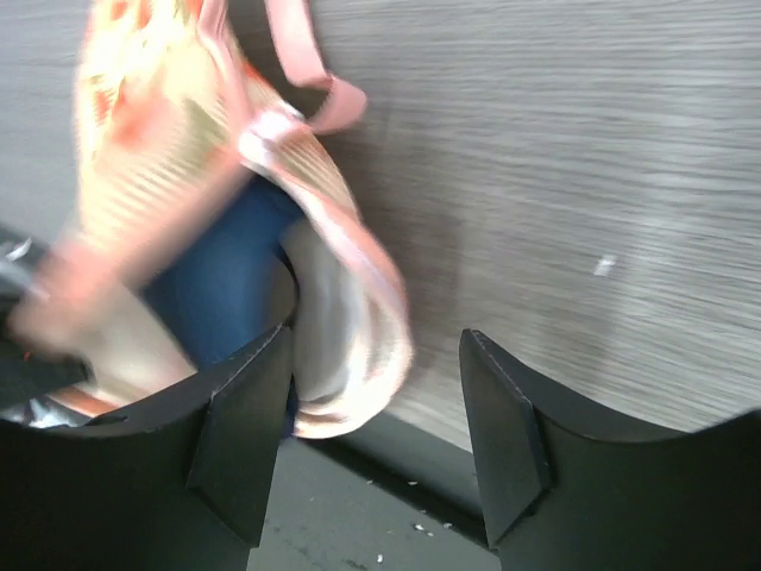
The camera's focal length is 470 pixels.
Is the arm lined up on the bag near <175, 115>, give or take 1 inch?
No
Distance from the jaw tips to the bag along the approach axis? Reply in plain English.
The forward distance from the fingertips along the approach axis to the bag is 2.5 inches.
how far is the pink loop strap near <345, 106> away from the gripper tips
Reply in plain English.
From the end effector fingertips to the pink loop strap near <345, 106> it is 5.6 inches.
